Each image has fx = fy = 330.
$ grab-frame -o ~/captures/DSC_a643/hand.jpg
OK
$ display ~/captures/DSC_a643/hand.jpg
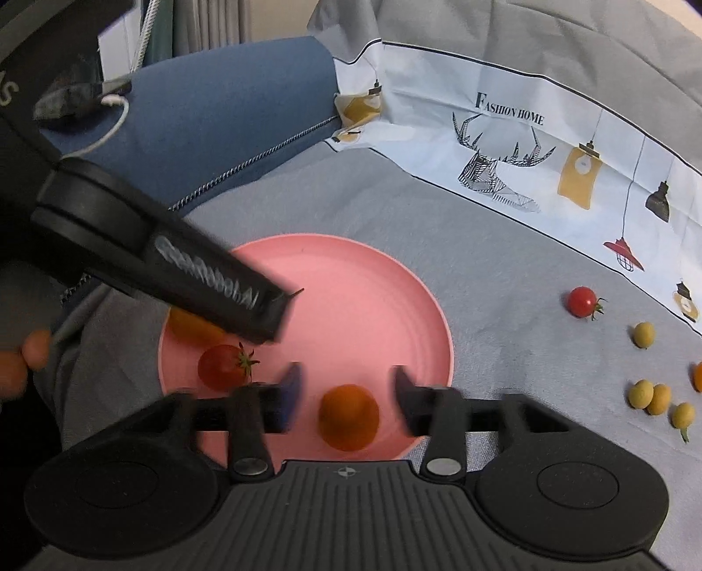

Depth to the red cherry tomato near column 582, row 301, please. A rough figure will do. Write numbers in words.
Twenty-seven centimetres.
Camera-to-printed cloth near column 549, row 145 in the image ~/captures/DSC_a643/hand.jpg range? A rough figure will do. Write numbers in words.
Forty-one centimetres.
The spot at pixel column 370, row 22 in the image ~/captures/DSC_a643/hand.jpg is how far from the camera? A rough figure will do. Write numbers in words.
Forty-one centimetres.
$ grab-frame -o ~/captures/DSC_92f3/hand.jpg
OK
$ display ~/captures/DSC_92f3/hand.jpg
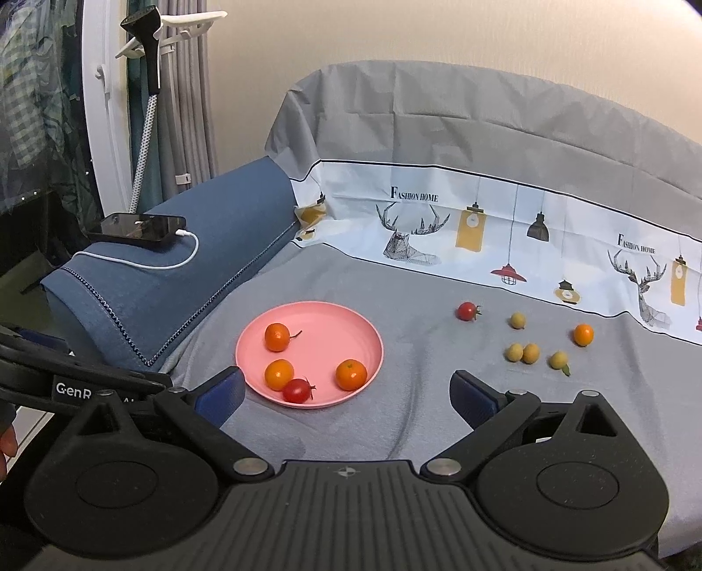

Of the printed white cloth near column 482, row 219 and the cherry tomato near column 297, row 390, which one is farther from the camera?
The printed white cloth.
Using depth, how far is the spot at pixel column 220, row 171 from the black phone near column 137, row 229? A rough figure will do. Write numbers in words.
Eighty-four centimetres.
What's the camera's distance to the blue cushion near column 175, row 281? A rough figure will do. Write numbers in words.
Forty-one centimetres.
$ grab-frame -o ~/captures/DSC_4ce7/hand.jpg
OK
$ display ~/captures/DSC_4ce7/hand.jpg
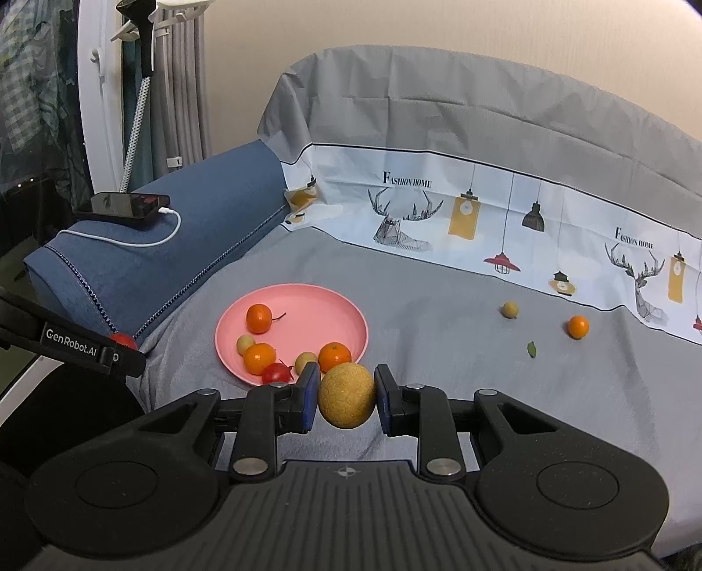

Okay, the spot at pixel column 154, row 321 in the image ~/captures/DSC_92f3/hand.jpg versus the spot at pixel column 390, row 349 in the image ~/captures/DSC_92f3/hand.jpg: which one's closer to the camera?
The spot at pixel column 154, row 321 in the image ~/captures/DSC_92f3/hand.jpg.
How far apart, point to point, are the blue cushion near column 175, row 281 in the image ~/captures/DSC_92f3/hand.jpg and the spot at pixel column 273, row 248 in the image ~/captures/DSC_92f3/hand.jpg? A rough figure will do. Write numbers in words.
Thirty centimetres.
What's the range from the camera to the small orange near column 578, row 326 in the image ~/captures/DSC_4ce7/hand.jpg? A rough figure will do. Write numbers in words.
Forty-five centimetres.
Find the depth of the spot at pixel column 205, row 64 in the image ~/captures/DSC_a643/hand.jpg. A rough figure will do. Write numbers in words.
Twenty-nine centimetres.
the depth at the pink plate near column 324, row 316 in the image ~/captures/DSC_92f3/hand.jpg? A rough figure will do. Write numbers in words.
Fifty-one centimetres.
